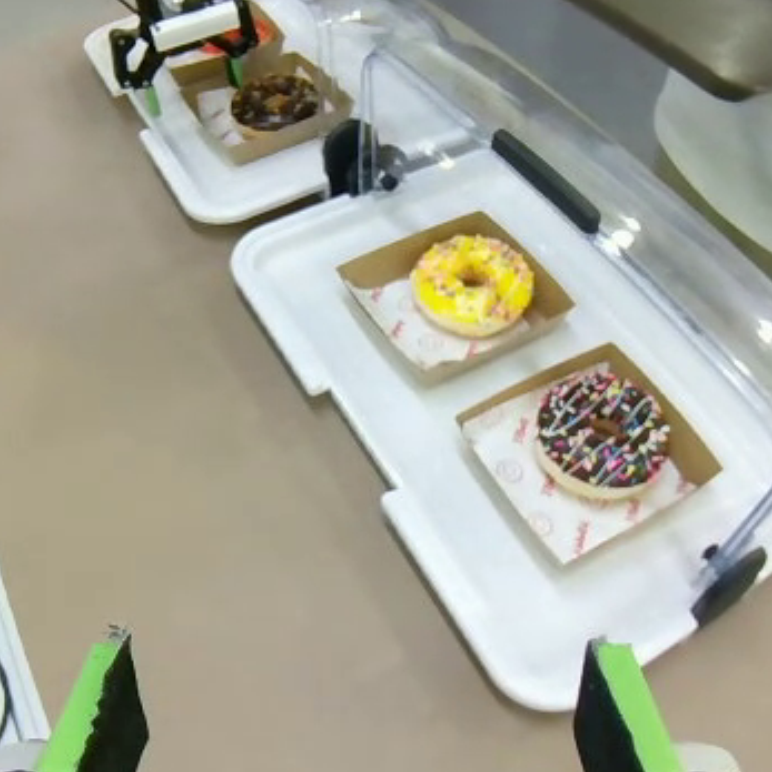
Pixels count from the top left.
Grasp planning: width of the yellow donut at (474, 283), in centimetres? 9.2 centimetres
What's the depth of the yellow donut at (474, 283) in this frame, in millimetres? 622 millimetres
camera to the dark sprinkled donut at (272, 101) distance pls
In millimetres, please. 779 millimetres
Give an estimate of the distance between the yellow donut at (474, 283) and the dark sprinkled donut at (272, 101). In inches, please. 12.6 inches
